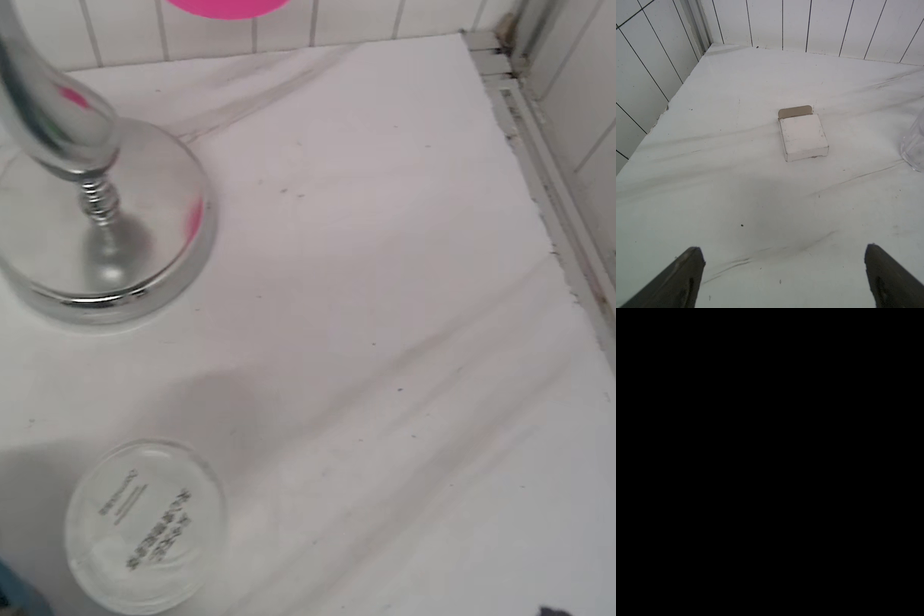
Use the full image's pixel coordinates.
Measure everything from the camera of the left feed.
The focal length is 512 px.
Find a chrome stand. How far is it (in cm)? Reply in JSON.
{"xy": [98, 229], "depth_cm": 32.8}
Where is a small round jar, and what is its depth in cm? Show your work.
Location: (145, 526)
Edges: (73, 491), (211, 562)
Apparent size = √((211 - 73)² + (562 - 491)²) = 155 px
Actual size ≈ 6.9 cm
Distance from the camera = focal length · actual size / apparent size = 512 · 6.9 / 155 = 22.8 cm
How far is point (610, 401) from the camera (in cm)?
32.3
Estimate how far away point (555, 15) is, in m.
0.435
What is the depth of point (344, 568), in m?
0.274
